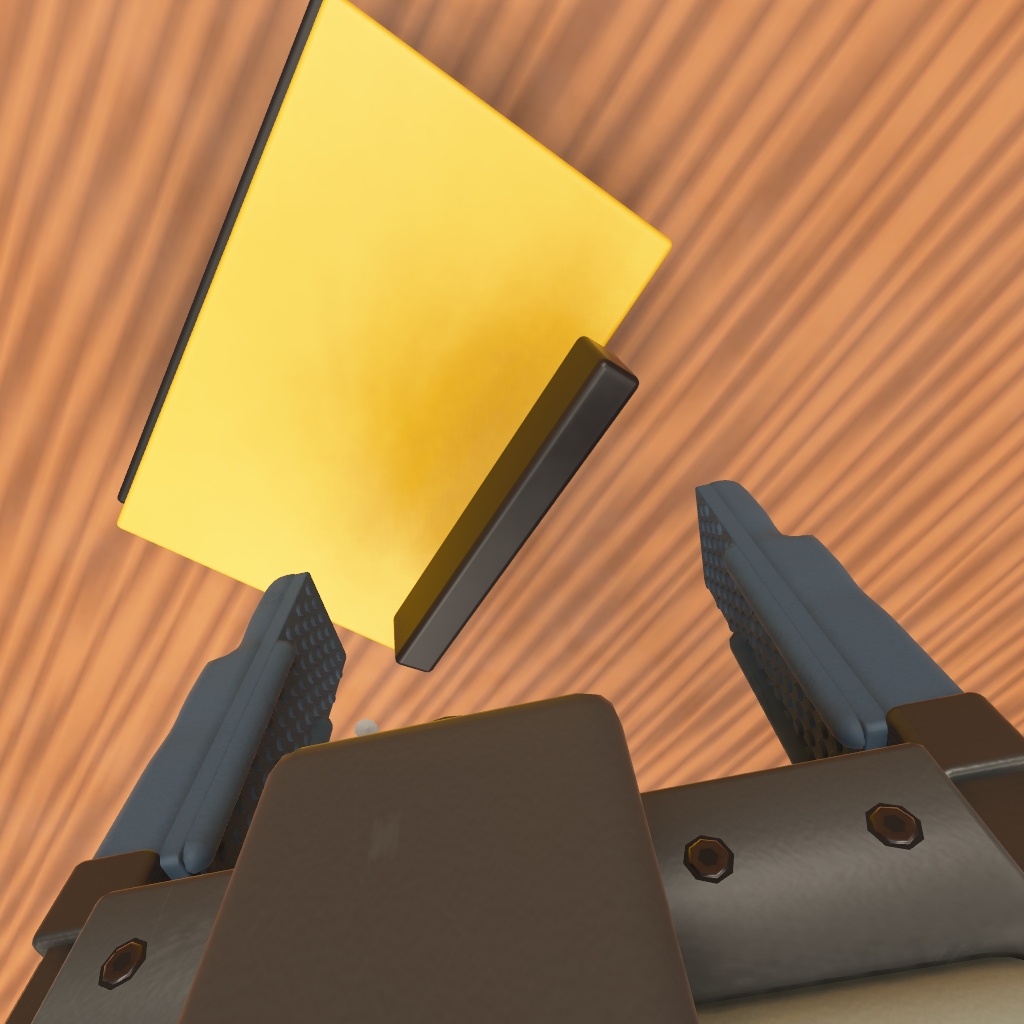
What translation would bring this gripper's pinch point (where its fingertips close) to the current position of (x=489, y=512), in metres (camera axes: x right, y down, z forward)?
(-0.005, -0.016, 0.000)

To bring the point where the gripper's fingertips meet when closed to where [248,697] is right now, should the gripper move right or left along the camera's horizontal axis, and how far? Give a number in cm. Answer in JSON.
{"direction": "left", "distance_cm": 4.8}

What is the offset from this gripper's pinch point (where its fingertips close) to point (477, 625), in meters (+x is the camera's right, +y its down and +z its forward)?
(-0.015, 0.035, 0.126)

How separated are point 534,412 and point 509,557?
0.037 m

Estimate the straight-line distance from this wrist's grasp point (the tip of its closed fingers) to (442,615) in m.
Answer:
0.024

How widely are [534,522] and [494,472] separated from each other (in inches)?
0.72

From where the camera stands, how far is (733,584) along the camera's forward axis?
5.09 inches

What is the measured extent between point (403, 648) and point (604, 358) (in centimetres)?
9.4

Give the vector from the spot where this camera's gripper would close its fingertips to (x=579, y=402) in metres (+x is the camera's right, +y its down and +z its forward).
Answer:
(0.016, -0.041, -0.016)

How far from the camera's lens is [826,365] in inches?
9.22

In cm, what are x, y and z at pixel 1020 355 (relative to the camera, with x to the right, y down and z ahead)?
(19.0, -5.9, 23.5)

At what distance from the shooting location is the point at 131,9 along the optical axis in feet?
0.586

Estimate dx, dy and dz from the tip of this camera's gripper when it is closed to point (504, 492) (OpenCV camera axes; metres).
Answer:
(-0.001, -0.021, -0.003)

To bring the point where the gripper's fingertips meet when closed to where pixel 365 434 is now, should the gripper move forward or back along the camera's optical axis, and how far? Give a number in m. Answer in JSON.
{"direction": "forward", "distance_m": 0.030}

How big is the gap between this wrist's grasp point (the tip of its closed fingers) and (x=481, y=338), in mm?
67

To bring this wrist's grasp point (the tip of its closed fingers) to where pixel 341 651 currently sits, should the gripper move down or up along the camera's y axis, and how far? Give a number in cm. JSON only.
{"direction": "down", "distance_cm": 2.0}

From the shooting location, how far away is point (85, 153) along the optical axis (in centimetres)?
19.4

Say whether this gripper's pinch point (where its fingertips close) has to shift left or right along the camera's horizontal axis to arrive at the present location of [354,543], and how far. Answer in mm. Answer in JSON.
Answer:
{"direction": "left", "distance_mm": 51}

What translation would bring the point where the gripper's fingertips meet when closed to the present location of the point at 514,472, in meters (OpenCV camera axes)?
(0.001, -0.026, -0.004)

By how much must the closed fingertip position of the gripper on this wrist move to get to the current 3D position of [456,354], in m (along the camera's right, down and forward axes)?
(-0.015, -0.060, 0.020)
